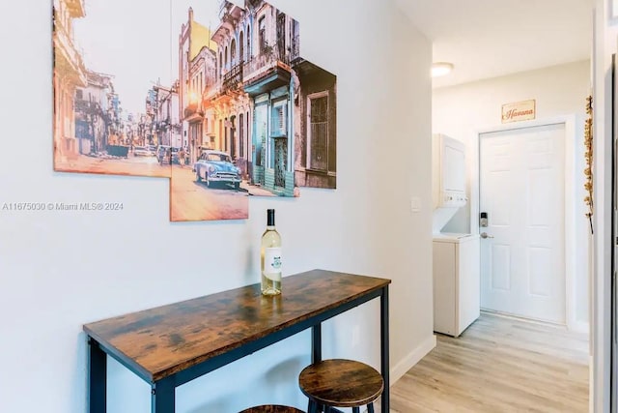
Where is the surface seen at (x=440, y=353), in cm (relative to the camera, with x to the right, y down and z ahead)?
(106, 119, 289)

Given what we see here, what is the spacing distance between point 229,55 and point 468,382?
8.15 feet

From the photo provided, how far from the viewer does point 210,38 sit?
1.29 m

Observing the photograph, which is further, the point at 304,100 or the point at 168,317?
the point at 304,100

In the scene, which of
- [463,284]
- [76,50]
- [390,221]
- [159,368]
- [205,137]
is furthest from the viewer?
[463,284]

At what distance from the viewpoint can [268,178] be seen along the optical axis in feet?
5.01

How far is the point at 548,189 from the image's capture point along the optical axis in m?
3.66

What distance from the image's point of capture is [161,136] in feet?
3.75

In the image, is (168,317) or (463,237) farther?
(463,237)

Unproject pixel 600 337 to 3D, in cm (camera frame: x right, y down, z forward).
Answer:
(128, 57, 157)

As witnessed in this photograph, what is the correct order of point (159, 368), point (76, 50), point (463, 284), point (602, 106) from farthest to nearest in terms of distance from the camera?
point (463, 284), point (602, 106), point (76, 50), point (159, 368)

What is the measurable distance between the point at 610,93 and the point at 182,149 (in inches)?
69.7

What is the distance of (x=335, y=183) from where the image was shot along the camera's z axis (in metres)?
1.90

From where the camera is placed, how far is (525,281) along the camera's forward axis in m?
3.79

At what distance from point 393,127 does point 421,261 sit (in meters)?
1.10

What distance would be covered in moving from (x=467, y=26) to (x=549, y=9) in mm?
533

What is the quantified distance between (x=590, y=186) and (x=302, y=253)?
183cm

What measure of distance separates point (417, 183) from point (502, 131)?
1805mm

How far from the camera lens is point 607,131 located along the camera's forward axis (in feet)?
5.10

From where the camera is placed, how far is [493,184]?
4008mm

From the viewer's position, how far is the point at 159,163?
1138 millimetres

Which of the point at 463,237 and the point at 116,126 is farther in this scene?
the point at 463,237

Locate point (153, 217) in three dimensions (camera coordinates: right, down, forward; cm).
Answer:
(-49, 3, 113)
